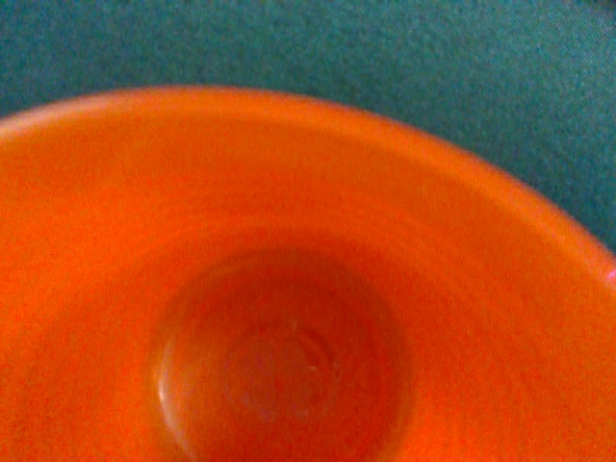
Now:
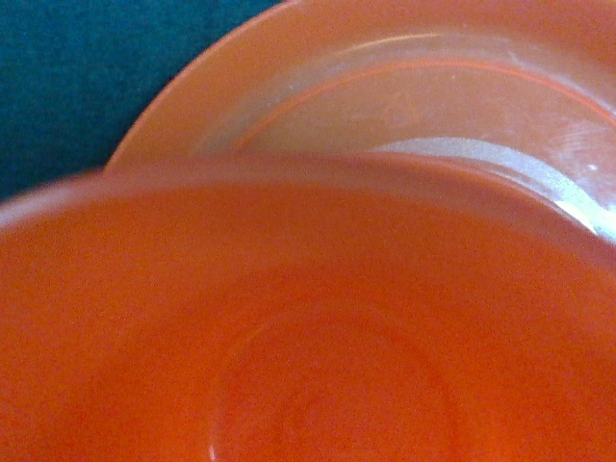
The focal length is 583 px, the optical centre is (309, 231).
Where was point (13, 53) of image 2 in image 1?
out of view
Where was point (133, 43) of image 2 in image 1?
out of view
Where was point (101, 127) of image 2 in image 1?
out of view
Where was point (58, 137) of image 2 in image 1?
out of view
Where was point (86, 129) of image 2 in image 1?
out of view
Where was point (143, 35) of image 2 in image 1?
out of view
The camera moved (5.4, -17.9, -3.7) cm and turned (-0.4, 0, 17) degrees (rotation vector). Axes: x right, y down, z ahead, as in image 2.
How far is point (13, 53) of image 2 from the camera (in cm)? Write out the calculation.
In image 1: out of view, so can't triangulate
Depth ≈ 15.7 cm
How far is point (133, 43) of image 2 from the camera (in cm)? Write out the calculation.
In image 1: out of view, so can't triangulate
Depth ≈ 15.7 cm
